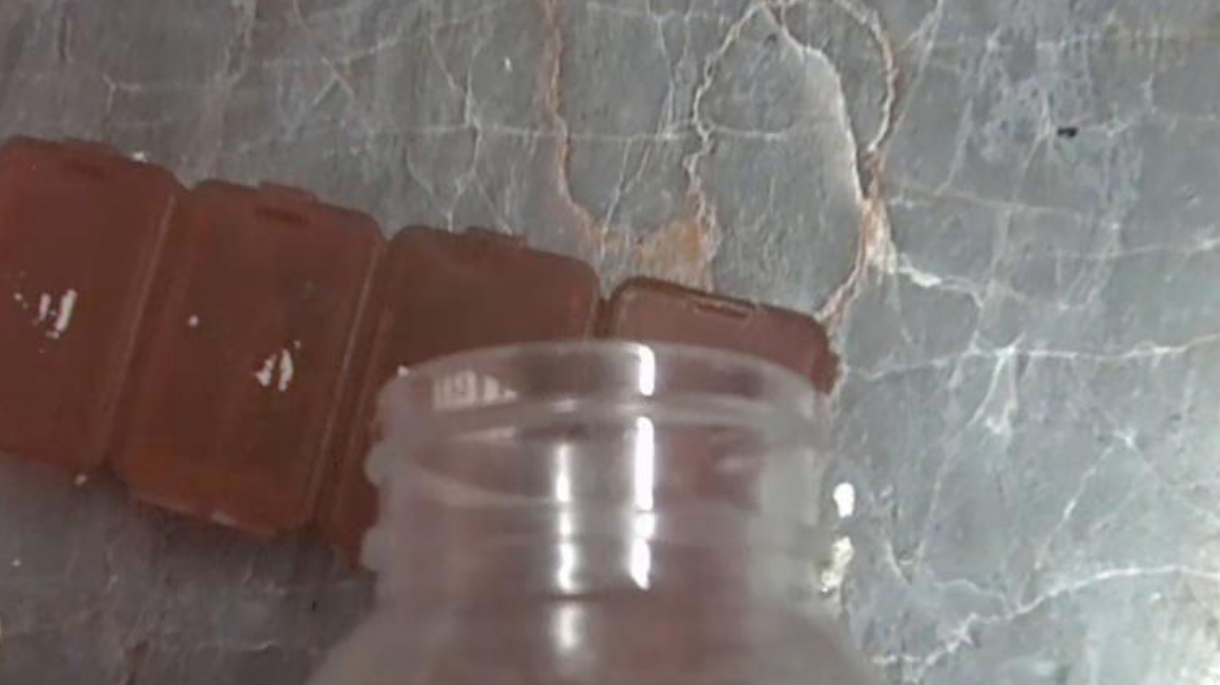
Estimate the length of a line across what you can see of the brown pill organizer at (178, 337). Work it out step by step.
Actual span: about 3.8 cm
Opposite edges: (343, 548), (415, 227)
Apparent span = sqrt((415 - 343)^2 + (548 - 227)^2) = 329 px
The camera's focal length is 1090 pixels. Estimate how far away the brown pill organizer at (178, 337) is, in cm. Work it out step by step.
Depth = focal length * actual span / apparent span = 1090 * 3.8 / 329 = 12.6 cm
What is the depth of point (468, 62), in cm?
16.2
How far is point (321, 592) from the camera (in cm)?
15.6
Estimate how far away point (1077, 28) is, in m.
0.150
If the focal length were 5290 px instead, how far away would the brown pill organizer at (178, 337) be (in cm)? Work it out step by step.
Depth = focal length * actual span / apparent span = 5290 * 3.8 / 329 = 61.1 cm
